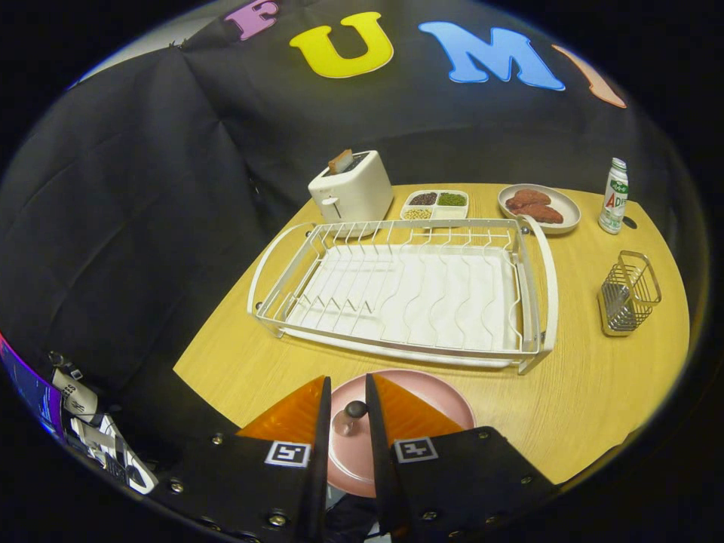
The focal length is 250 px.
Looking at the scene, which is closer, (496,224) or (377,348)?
(377,348)

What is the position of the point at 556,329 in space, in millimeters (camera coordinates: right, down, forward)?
(177, 56, 166)

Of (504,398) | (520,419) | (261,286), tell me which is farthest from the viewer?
(261,286)

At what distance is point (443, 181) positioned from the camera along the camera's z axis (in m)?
0.709

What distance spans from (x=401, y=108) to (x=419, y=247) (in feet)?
1.668

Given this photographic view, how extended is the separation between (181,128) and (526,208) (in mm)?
1113

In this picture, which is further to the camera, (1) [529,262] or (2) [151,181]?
(2) [151,181]

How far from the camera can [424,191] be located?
632 millimetres

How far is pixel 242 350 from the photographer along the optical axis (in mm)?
393

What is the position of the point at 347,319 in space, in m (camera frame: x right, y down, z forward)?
(-0.022, 0.085, 0.378)

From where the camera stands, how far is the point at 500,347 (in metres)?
0.259

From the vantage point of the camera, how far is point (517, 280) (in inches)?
12.94

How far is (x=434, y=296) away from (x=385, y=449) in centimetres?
31.3

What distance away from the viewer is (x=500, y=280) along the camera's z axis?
1.128ft

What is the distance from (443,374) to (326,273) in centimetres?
30.4

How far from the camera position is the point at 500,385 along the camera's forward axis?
0.746 ft

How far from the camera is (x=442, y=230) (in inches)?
19.16
